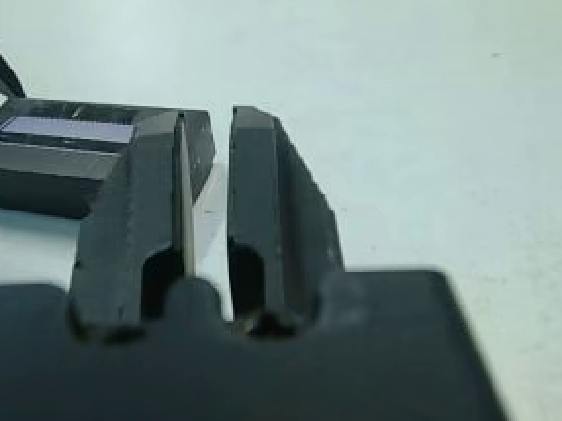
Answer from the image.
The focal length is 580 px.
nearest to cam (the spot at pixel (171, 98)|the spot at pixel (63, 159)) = the spot at pixel (63, 159)
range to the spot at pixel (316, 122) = 29.2 cm
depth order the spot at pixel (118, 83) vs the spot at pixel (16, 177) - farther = the spot at pixel (118, 83)
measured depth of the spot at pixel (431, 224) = 23.6 cm
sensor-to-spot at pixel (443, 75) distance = 31.5 cm
